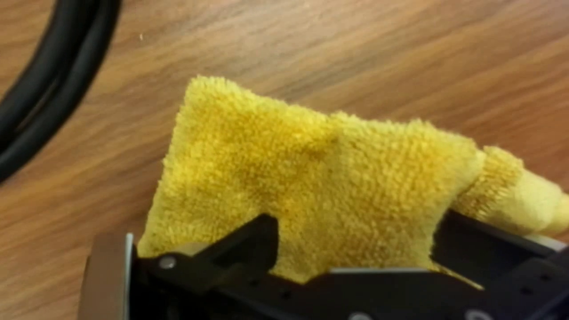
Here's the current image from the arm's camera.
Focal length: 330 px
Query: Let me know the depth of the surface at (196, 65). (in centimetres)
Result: Close to 19.5 cm.
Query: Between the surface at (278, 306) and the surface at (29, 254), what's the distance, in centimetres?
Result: My estimate is 19.7 cm.
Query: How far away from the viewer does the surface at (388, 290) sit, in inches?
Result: It's roughly 3.4 in from the lens.
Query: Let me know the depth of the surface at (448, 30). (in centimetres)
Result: Depth: 20.5 cm.
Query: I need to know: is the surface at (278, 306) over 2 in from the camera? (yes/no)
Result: yes
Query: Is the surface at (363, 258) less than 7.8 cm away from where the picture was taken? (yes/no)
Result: no
